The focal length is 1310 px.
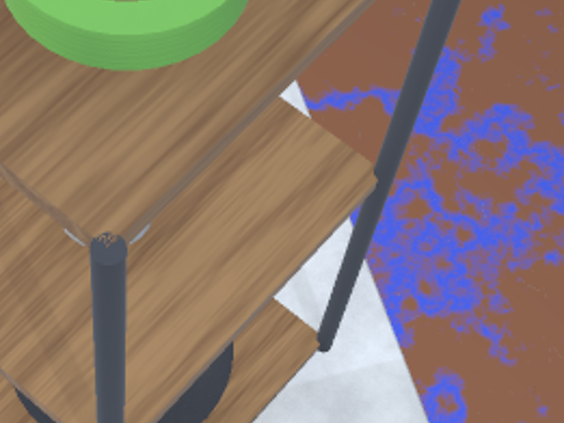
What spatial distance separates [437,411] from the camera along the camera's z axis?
1.842m

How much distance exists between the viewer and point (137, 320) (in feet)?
2.494

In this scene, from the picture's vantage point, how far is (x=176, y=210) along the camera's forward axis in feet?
2.619

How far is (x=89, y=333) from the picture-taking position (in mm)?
753

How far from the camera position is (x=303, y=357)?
1046mm
